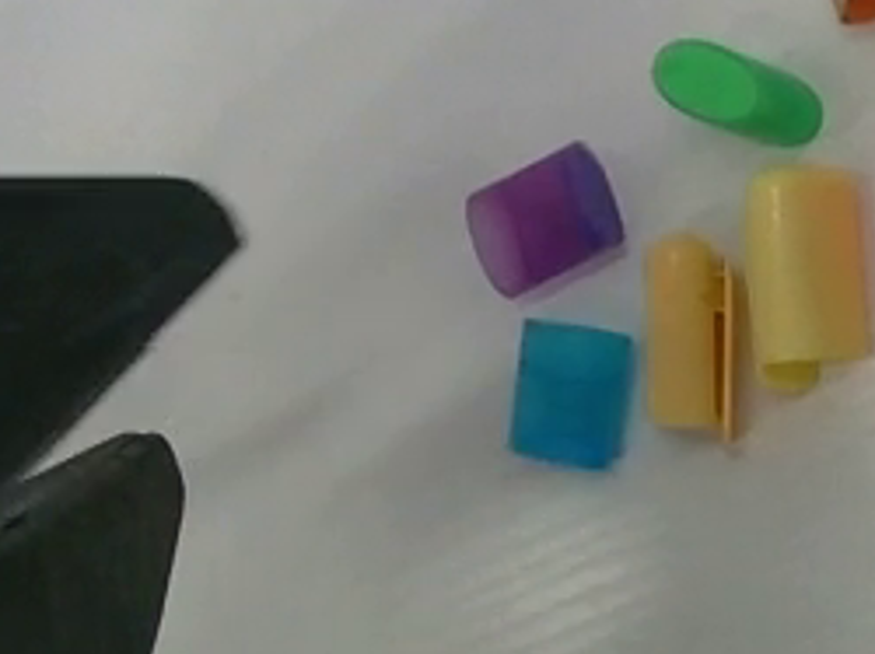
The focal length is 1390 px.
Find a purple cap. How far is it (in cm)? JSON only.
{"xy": [537, 222], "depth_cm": 30.8}
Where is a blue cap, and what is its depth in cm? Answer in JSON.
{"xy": [579, 372], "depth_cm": 30.4}
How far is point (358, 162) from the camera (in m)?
0.35
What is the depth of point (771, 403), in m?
0.29
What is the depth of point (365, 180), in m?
0.35
